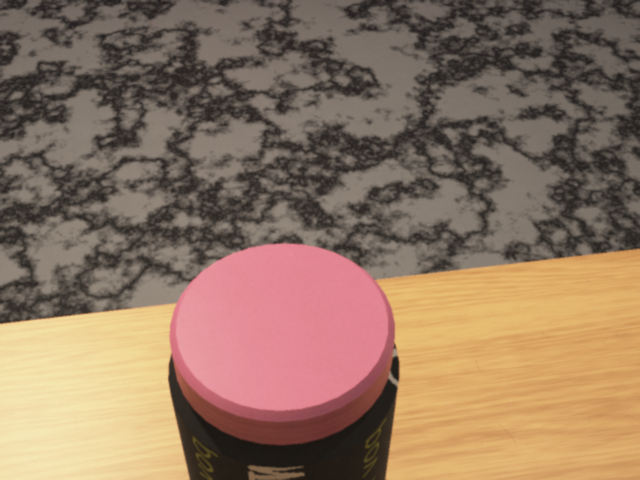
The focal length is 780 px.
the jar located at x=284, y=368 range from camera ... 20 cm
the spot at pixel x=247, y=292 depth value ... 22 cm
viewer distance to the spot at pixel x=258, y=290 ... 22 cm
the spot at pixel x=321, y=370 distance from viewpoint ... 20 cm
